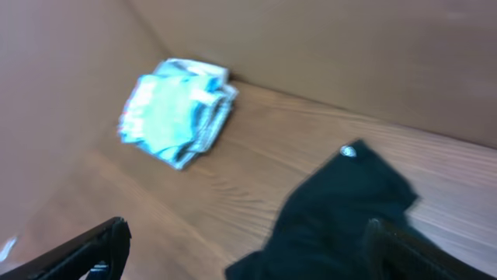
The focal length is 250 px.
Determine how far the end effector tips are from the black fabric near (356, 191). [centimetres]
Answer: 41.2 cm
